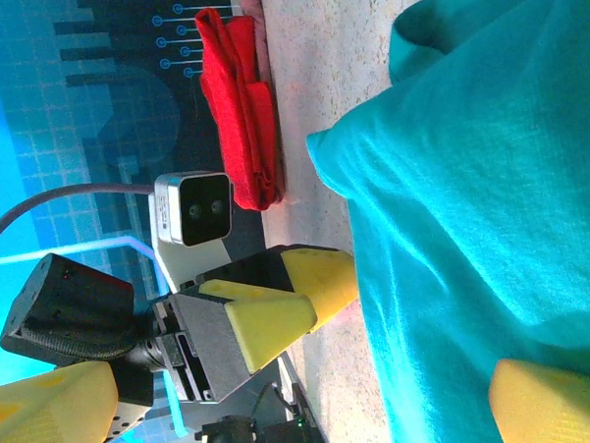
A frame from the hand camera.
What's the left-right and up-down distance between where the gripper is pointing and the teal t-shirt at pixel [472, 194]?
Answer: 3.7 centimeters to the right, 4.3 centimeters up
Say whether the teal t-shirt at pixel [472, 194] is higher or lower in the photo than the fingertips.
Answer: higher
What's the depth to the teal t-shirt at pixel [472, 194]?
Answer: approx. 8.4 centimeters
